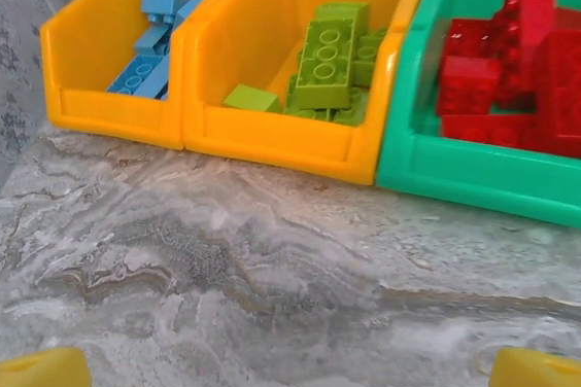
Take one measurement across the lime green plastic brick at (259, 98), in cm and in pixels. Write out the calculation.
True size ≈ 3.4 cm
Edge pixels: (228, 95), (279, 100)
Size in the image = √((279 − 228)² + (100 − 95)²) = 51 px
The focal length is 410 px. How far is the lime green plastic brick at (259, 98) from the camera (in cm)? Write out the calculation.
Depth = focal length × true size / size in the image = 410 × 3.4 / 51 = 27.3 cm
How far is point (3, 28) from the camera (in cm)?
39.8
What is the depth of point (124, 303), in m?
0.226
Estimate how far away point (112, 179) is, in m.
0.289
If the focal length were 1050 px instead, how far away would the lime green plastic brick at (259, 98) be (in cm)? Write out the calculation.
Depth = focal length × true size / size in the image = 1050 × 3.4 / 51 = 70.0 cm
